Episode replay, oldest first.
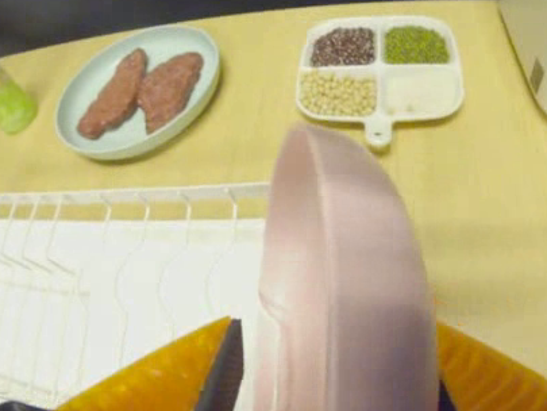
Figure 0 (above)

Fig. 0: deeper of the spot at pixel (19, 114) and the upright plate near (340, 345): the spot at pixel (19, 114)
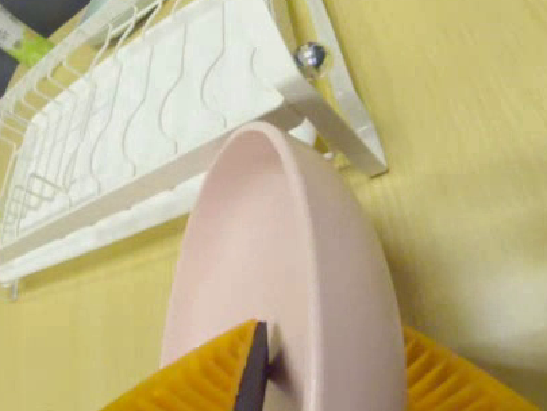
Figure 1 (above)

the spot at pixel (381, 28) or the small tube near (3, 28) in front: the spot at pixel (381, 28)
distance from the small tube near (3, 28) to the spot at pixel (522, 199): 667 mm
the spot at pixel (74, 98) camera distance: 457 mm
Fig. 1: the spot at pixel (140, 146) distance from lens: 327 mm
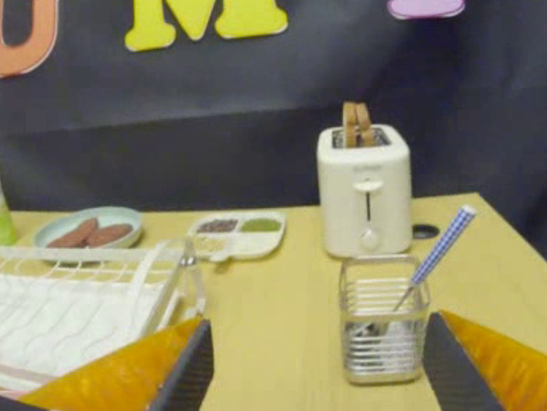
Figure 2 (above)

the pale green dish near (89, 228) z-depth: 750 mm
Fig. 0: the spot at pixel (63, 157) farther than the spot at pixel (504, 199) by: 137 mm
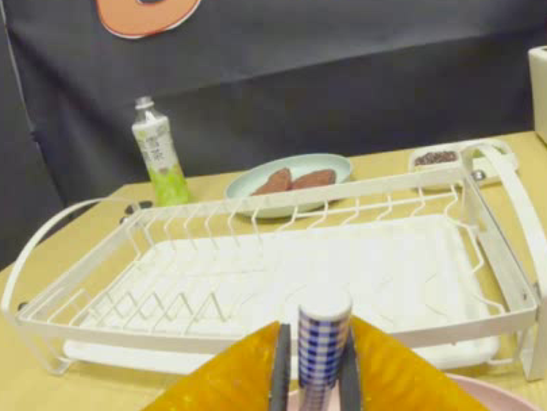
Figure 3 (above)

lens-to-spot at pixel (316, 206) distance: 556 mm
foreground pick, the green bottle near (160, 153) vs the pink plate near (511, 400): the pink plate
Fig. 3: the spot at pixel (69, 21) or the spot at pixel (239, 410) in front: the spot at pixel (239, 410)
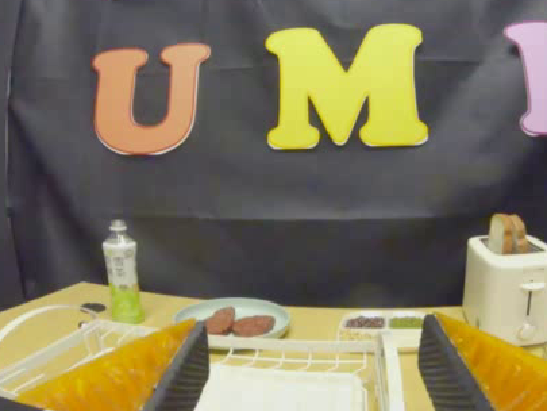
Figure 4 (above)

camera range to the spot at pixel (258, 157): 936 mm
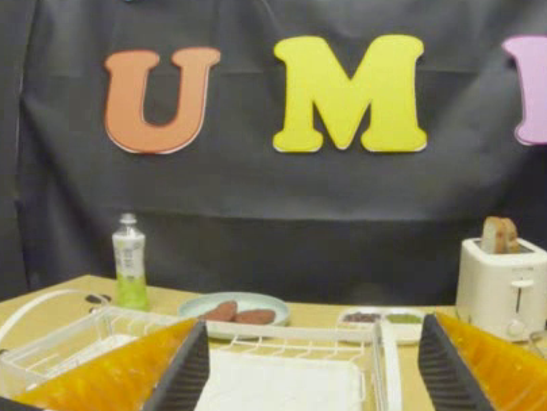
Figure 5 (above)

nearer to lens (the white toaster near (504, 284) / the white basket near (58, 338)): the white basket
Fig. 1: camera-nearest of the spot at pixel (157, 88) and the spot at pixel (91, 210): the spot at pixel (91, 210)
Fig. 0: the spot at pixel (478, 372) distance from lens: 103 mm
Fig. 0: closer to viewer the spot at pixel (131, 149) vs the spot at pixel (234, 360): the spot at pixel (234, 360)
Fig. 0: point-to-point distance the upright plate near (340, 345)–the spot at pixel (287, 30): 515 mm
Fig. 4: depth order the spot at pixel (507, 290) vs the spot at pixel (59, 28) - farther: the spot at pixel (59, 28)
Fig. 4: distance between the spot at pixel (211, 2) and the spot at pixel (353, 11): 344 mm
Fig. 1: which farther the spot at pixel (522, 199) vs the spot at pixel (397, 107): the spot at pixel (397, 107)
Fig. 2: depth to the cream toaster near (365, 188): 542 mm
